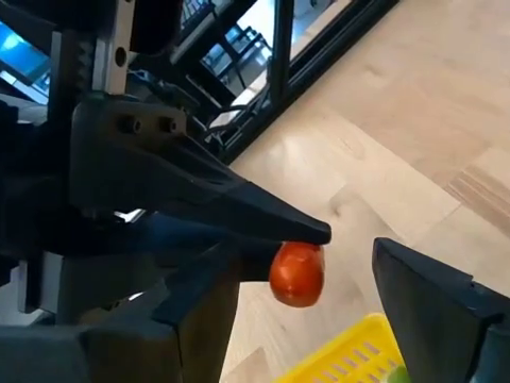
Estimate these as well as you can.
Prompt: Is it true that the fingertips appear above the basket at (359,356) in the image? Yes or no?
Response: yes

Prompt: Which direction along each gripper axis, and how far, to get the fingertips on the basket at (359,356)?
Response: right: 3.1 centimetres / down: 8.6 centimetres / forward: 4.3 centimetres

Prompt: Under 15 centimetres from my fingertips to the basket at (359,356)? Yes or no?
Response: yes

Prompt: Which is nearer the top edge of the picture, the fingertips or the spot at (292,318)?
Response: the fingertips

